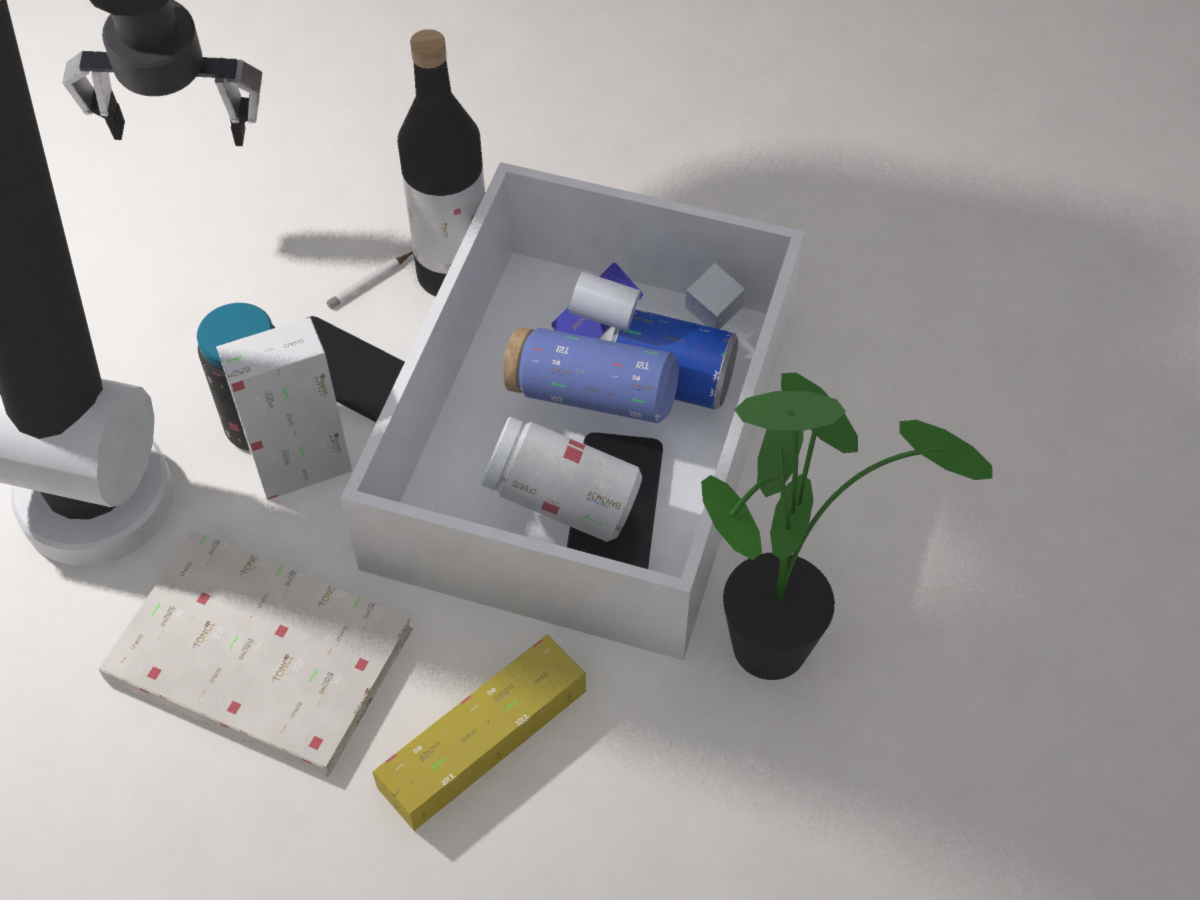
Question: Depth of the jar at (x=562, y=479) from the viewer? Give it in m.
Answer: about 1.37m

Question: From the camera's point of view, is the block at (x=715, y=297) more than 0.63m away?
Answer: yes

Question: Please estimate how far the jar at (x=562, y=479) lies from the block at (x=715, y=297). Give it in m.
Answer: about 0.25m

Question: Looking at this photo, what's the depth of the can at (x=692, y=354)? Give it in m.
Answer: about 1.47m

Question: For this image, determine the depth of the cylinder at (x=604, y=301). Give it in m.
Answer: about 1.45m

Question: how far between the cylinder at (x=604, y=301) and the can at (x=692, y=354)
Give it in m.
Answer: about 0.10m

